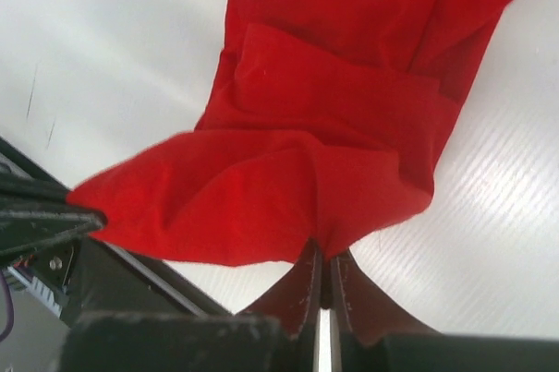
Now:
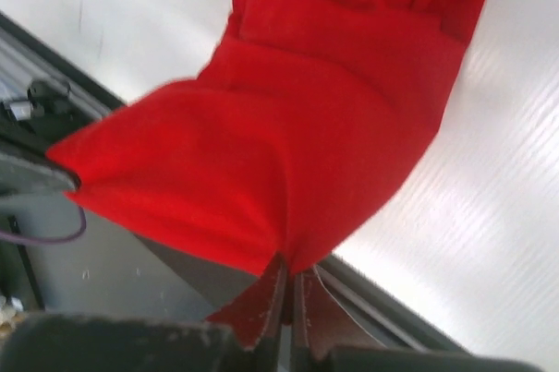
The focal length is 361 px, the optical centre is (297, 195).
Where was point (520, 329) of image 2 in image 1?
out of view
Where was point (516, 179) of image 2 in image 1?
[436, 315]
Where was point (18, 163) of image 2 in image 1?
moved
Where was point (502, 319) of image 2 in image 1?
out of view
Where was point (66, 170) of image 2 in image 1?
moved
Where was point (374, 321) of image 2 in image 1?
out of view
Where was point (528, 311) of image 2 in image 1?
out of view
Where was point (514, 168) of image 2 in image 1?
[434, 305]
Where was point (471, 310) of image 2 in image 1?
out of view
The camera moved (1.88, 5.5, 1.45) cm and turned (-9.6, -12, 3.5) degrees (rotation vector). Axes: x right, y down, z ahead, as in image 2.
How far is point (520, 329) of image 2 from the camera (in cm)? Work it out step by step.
In image 1: out of view, so can't triangulate
Depth ≈ 31.8 cm
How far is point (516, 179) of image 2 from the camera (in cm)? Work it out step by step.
In image 1: (436, 315)
Lens distortion: small
Corrected for the turn = (436, 315) rotated by (9.6, 12, -3.5) degrees = (530, 249)
Parallax in y = 249 - 179 = 70 px
Pixels from centre = 249 - 195 = 54 px
Depth = (focal length · move down - pixels from centre · move ahead) / parallax = (361 · 5.5 - 54 · 1.45) / 70 = (1985.5 - 78.3) / 70 = 1907.2 / 70 = 27.2 cm
